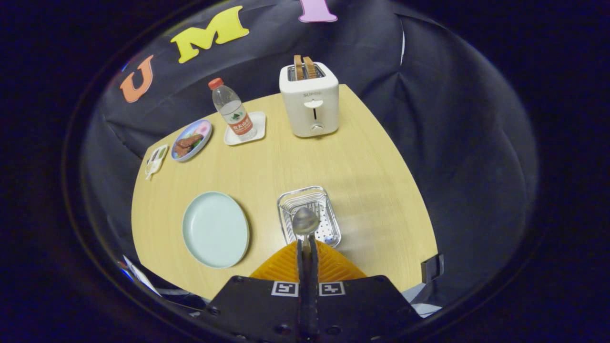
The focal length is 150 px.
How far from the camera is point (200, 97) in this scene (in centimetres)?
50.2

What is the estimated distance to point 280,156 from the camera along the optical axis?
37.9 cm

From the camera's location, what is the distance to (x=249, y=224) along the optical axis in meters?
0.295

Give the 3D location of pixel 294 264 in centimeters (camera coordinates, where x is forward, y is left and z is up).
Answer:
(9.2, 1.1, -7.5)

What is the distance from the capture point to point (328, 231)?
0.883 feet

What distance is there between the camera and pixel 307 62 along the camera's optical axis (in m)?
0.259

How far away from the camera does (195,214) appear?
0.302 meters

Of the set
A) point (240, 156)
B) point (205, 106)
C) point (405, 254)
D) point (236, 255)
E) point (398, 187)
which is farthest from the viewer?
point (205, 106)

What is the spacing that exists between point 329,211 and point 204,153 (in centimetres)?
44.4

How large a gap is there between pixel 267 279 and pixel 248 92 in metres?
0.768

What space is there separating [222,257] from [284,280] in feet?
0.943

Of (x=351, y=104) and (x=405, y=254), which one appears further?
(x=351, y=104)

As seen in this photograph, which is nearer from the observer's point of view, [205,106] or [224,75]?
[224,75]

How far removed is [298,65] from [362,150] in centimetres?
28.7

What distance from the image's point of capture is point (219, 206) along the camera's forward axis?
0.313 metres

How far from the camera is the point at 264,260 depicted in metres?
0.252

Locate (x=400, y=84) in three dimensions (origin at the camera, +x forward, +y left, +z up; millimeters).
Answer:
(535, -456, 519)

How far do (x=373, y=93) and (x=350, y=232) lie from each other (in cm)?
78.7

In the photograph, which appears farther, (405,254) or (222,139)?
(222,139)

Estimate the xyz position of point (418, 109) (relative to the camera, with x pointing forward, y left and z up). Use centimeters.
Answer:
(52.6, -51.6, 35.2)

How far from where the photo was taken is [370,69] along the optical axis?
1.721 feet

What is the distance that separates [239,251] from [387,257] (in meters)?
0.297

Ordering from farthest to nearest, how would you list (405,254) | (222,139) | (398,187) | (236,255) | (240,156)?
(222,139), (240,156), (398,187), (236,255), (405,254)
